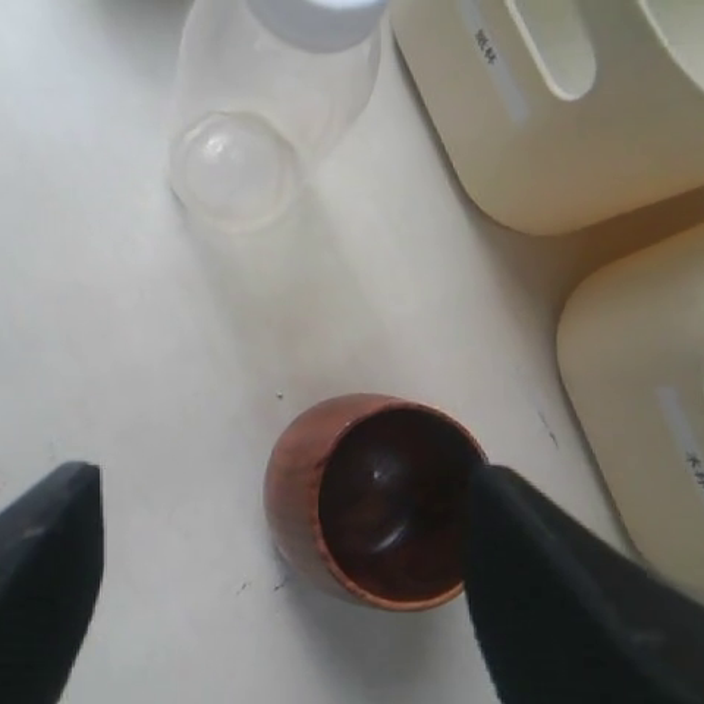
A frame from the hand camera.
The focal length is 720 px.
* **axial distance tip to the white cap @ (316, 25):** 9 cm
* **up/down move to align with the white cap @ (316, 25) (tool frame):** 8 cm up
